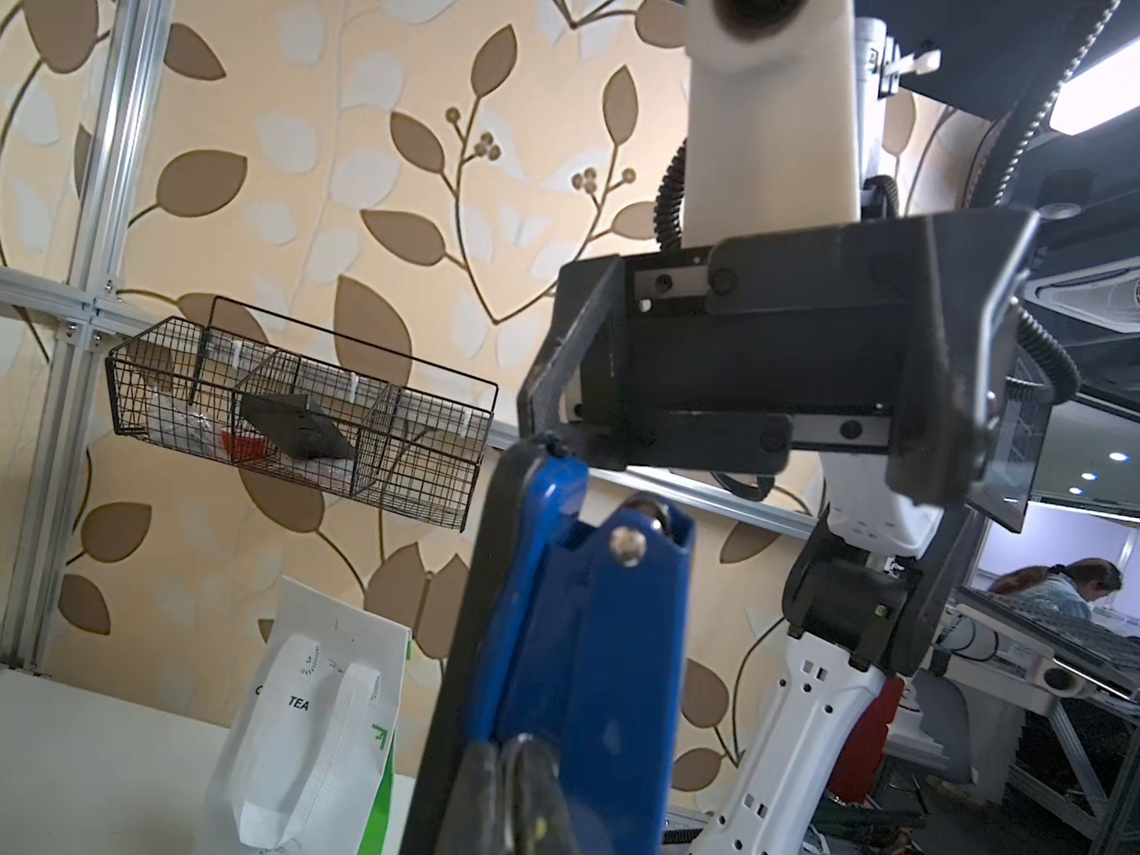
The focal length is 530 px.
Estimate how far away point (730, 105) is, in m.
0.164
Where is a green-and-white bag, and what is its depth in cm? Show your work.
Position in the image: (318, 784)
Edges: (219, 755), (374, 802)
Apparent size = sqrt((374 - 219)^2 + (802 - 755)^2) = 162 px
Physical size: about 11.9 cm
Depth = focal length * physical size / apparent size = 530 * 11.9 / 162 = 38.9 cm
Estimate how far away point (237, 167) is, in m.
0.639
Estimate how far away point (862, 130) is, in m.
0.184
